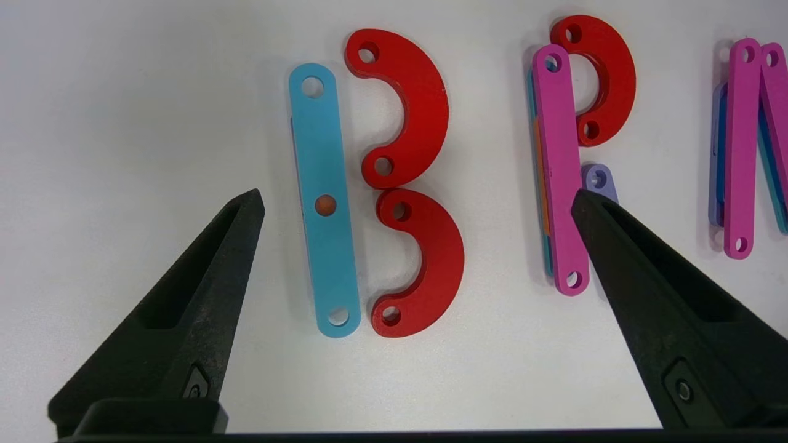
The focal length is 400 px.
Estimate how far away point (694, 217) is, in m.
0.24
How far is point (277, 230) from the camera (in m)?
0.18
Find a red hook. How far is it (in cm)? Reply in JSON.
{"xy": [401, 65], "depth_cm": 18.2}
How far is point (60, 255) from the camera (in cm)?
15.8
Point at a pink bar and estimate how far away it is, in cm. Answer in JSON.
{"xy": [551, 82], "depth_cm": 19.9}
